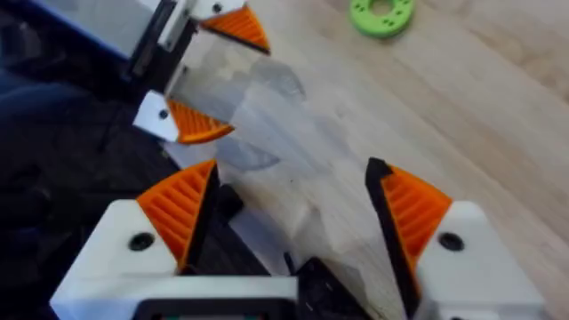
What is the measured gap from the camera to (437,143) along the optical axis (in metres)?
0.447

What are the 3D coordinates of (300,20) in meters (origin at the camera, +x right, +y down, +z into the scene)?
(0.018, -0.214, 0.517)

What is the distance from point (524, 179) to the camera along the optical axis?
418 millimetres

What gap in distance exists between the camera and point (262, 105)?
511 mm

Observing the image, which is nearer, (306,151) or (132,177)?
(306,151)

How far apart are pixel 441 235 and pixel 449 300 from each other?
0.030m

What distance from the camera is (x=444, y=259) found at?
11.5cm

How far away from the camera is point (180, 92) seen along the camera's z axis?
54.5 centimetres

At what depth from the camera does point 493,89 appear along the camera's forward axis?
0.441 meters

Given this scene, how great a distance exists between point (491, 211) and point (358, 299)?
0.208m

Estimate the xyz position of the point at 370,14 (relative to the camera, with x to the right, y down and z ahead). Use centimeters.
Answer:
(11.9, -20.5, 47.4)

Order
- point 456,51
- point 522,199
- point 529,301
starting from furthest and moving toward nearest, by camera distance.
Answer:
1. point 456,51
2. point 522,199
3. point 529,301

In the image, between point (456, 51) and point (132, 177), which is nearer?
point (456, 51)

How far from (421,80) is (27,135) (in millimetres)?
2077

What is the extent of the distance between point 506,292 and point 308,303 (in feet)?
1.221

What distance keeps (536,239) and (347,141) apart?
266 millimetres

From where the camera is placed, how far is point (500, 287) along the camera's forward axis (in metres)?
0.105

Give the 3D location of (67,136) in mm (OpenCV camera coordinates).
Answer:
(-1174, -100, 1723)

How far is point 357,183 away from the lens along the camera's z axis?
0.462 metres

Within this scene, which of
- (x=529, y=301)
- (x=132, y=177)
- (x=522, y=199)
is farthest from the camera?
(x=132, y=177)

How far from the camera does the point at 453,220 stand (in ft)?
0.432

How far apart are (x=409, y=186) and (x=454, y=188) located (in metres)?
0.320

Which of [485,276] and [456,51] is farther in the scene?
[456,51]
